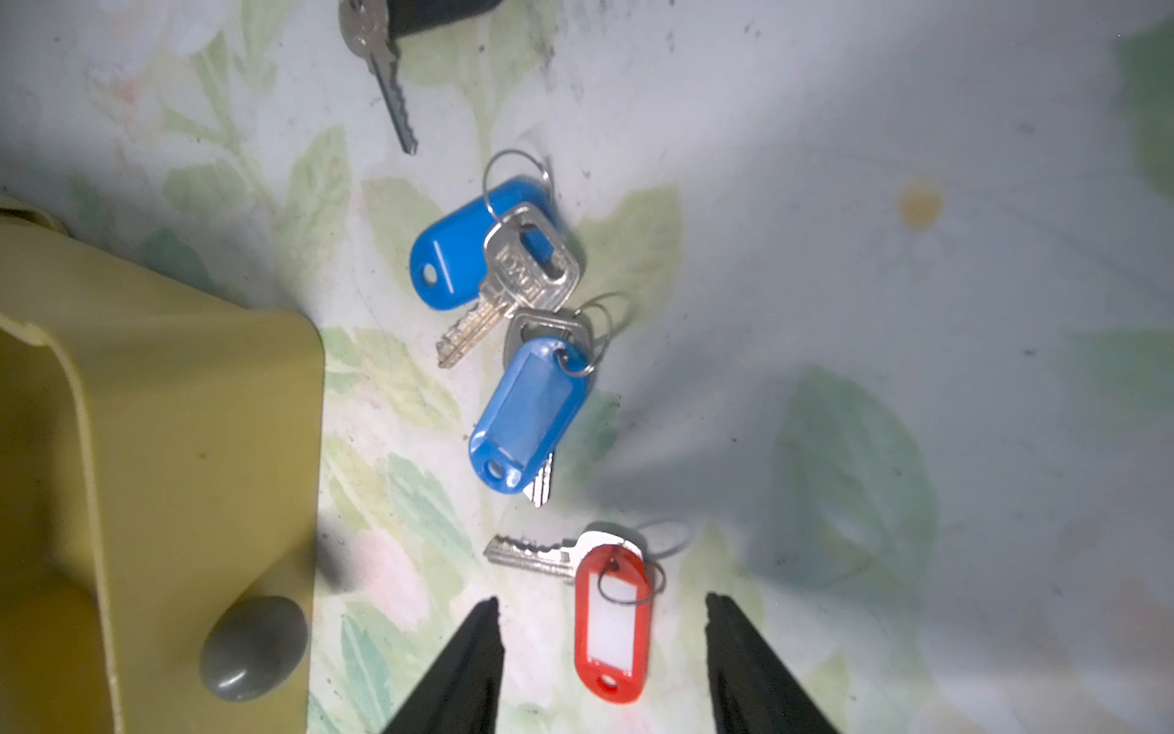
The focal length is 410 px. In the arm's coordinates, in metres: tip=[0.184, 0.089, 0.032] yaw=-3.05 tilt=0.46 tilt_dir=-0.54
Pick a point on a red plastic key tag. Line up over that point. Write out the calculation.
Red plastic key tag: pixel (613, 625)
Spot straight below the gripper: (622, 563)
Error right in the image ≈ -0.002 m
Error up in the image ≈ -0.020 m
Image right, in the arm's axes = (cos(yaw), sin(yaw)) = (cos(-3.05), sin(-3.05)) = (-0.996, -0.091)
Image up, in the arm's axes = (-sin(yaw), cos(yaw)) = (0.091, -0.996)
Move = error right × image right + error up × image up = -0.002 × (-0.996, -0.091) + (-0.020) × (0.091, -0.996) = (0.000, 0.020) m
New position = tip + move = (0.184, 0.089) + (0.000, 0.020) = (0.184, 0.109) m
Distance to move = √(0.000² + 0.020²) = 0.02000 m
Lined up before the move (within 0.02 m)? 0.02000 ≥ 0.02, so no
